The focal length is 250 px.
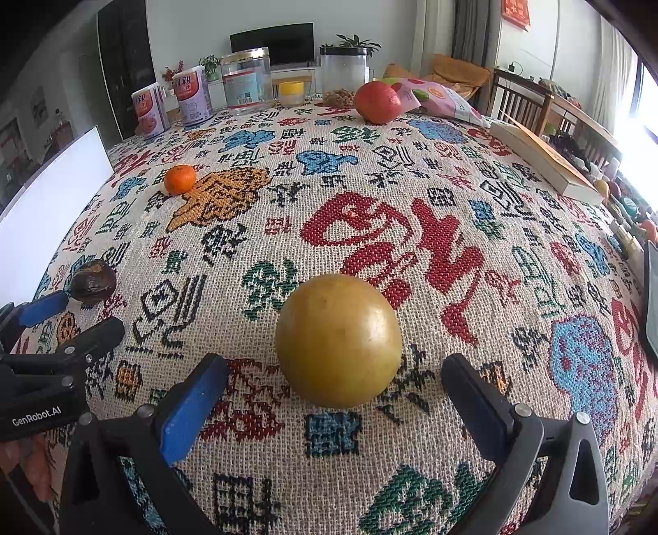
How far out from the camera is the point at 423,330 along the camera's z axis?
11.9 centimetres

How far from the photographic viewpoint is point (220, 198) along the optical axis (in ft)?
0.62

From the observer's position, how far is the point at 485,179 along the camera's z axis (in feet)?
0.72

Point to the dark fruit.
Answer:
(93, 282)

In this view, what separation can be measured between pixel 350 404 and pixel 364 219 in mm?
127

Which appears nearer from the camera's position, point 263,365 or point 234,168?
point 263,365

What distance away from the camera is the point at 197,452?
0.08 m

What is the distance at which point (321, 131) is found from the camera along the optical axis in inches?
11.04

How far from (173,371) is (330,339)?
91 millimetres

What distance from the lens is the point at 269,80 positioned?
34.0 centimetres

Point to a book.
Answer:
(547, 159)

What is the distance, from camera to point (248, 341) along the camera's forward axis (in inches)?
4.63

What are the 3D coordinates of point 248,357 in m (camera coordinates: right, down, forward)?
(-0.040, 0.036, 0.113)

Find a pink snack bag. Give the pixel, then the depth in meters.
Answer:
[436, 101], 0.317 meters

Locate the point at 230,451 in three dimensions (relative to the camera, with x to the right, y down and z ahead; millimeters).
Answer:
(-44, 72, 85)

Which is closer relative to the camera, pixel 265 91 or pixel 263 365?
pixel 263 365

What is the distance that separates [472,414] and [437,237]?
12.0 cm

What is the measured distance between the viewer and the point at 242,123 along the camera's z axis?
32.5 centimetres

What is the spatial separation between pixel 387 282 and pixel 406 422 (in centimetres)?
7.5

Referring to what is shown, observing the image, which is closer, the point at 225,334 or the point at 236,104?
the point at 225,334

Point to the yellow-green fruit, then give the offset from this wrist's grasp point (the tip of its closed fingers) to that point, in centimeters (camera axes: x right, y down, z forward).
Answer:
(339, 342), offset (0.1, -1.9, -5.4)
